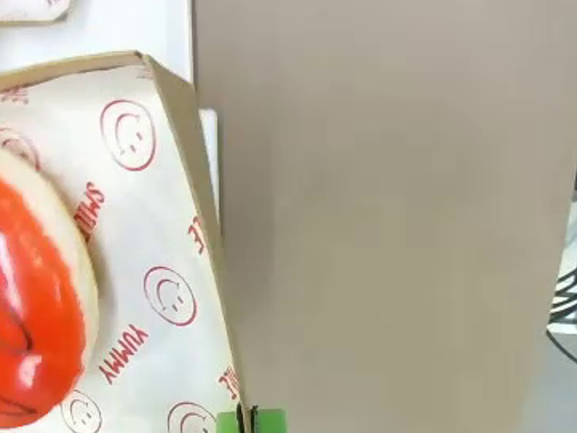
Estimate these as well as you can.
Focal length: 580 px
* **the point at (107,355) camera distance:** 16.4 centimetres
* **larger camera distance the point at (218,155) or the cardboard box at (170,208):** The point at (218,155)
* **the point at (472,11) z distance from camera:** 35.3 centimetres
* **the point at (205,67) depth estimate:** 37.2 centimetres
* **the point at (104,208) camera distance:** 14.5 centimetres
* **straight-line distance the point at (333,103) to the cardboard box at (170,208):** 25.3 centimetres
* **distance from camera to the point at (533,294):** 40.7 centimetres
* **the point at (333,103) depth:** 37.6 centimetres
